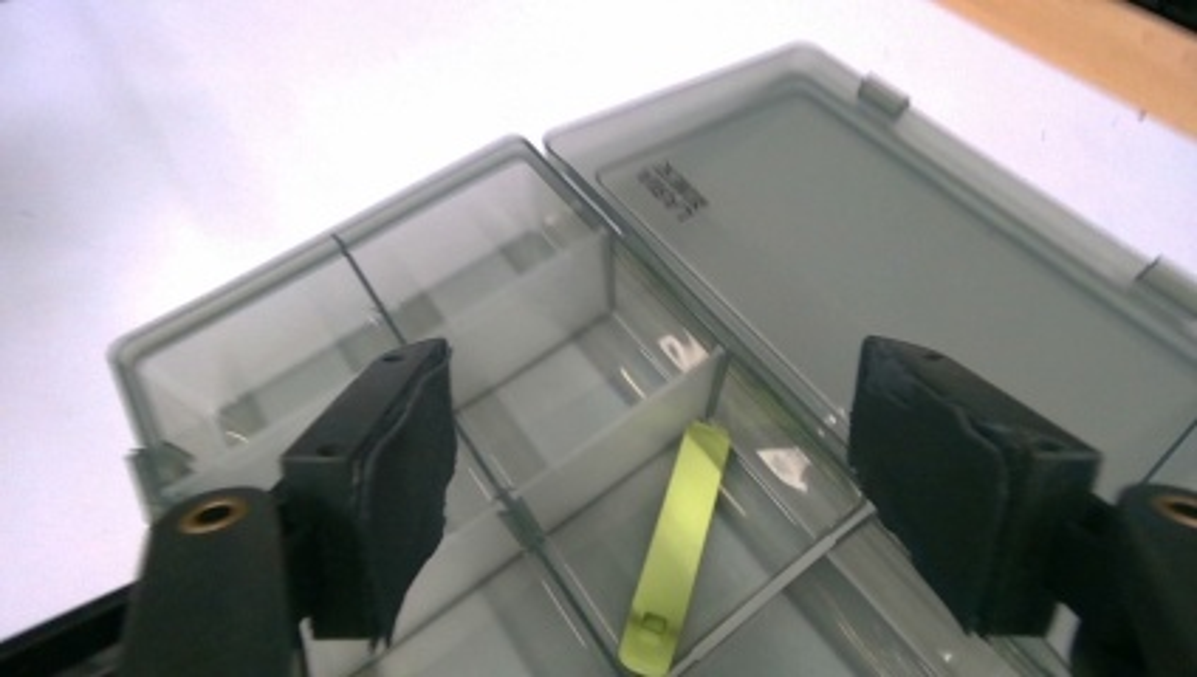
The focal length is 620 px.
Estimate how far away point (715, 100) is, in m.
0.239
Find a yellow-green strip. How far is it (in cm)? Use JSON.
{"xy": [678, 545], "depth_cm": 15.6}
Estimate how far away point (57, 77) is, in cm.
28.9
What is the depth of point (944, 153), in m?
0.226
